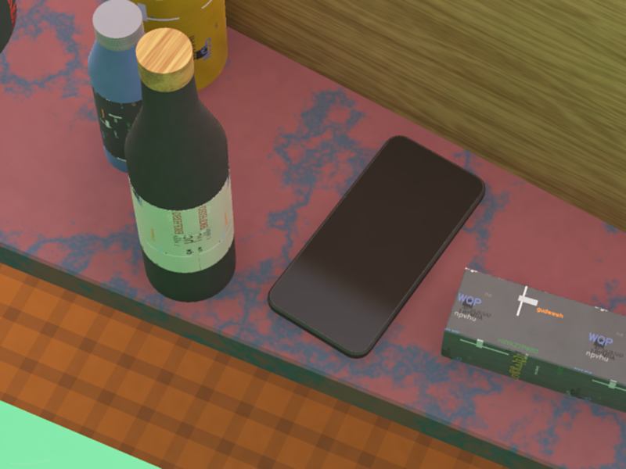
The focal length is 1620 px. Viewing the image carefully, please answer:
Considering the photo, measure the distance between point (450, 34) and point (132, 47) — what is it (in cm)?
19.8

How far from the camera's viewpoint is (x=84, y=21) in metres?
1.161

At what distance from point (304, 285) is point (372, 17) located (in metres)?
0.179

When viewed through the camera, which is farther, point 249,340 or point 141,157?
point 249,340

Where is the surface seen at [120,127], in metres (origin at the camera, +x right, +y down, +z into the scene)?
(-0.124, -0.069, 1.048)

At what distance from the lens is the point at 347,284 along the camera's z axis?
1.046m

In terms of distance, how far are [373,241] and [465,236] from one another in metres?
0.063

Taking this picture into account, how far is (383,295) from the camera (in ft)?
3.418

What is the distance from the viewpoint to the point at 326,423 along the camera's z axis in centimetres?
173.9

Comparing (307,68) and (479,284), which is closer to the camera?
(479,284)

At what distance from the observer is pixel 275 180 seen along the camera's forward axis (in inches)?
43.10

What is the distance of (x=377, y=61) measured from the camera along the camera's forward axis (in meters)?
1.085

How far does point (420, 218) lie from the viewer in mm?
1071

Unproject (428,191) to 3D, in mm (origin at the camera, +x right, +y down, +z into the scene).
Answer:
(77, -28, 1081)

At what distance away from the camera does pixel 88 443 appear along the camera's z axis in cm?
44.2

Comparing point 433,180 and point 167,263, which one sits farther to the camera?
point 433,180

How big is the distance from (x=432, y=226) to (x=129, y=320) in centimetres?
79.1
